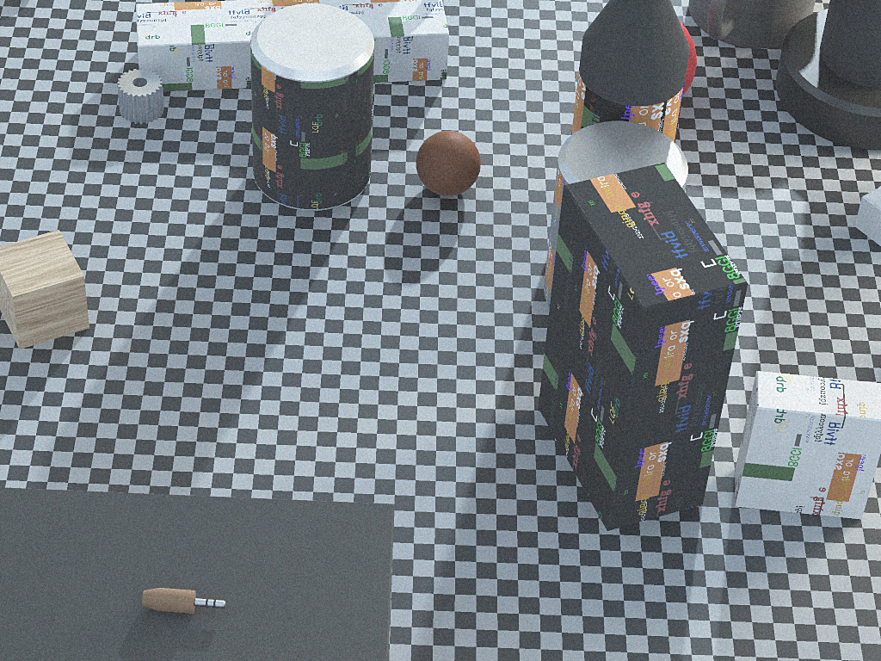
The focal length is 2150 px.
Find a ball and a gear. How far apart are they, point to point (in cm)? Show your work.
Ball: at (448, 163), depth ≈ 132.1 cm
Gear: at (140, 95), depth ≈ 137.0 cm
Offset across the image ≈ 20.2 cm
Depth offset = 137.0 - 132.1 = 4.9 cm
Straight-line distance = √(offset across the image² + depth offset²) = √(20.2² + 4.9²) = 20.8 cm
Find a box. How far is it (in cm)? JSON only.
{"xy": [638, 343], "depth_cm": 106.1}
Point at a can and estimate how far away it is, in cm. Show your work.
Pixel: (311, 106)
Edges: (252, 107), (372, 107)
Size in the image = 372 - 252 = 120 px
Real size ≈ 7.2 cm
Distance = focal length × real size / size in the image = 2150 × 7.2 / 120 = 129.0 cm
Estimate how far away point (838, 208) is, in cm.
135.9
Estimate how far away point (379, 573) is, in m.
0.983
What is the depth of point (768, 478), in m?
1.161
